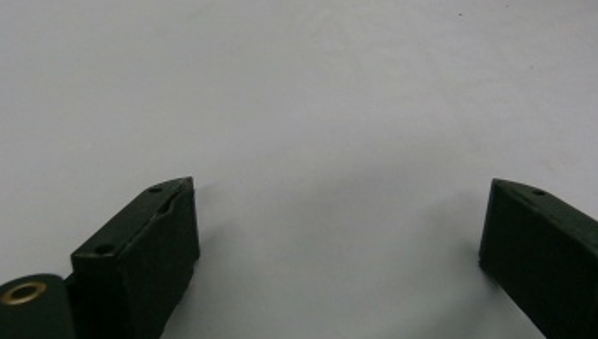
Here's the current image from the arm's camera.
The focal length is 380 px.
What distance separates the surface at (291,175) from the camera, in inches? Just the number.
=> 6.0
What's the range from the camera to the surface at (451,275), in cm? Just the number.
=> 14.0
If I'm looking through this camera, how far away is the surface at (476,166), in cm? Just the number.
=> 17.0
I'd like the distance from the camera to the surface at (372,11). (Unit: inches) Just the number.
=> 9.0
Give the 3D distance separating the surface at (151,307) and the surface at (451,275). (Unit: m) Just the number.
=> 0.108
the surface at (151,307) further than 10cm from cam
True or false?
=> False
